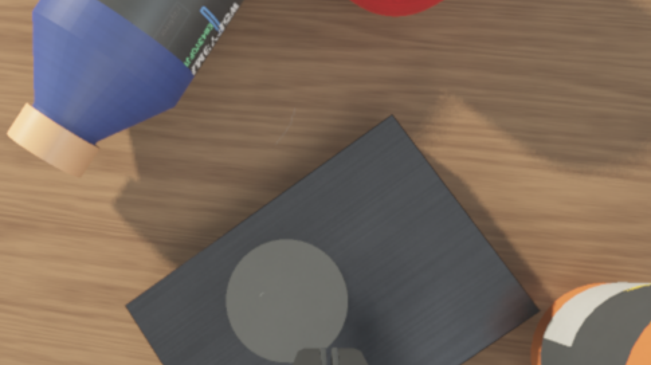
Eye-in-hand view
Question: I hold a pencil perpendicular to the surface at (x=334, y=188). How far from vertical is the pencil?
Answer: 0°

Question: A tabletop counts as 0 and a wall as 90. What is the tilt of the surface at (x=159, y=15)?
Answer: 41°

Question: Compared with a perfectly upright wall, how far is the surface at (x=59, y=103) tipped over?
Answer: 57°

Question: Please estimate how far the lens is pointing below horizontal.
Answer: 81°

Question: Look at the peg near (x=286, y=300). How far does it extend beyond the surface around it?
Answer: 0.8 centimeters

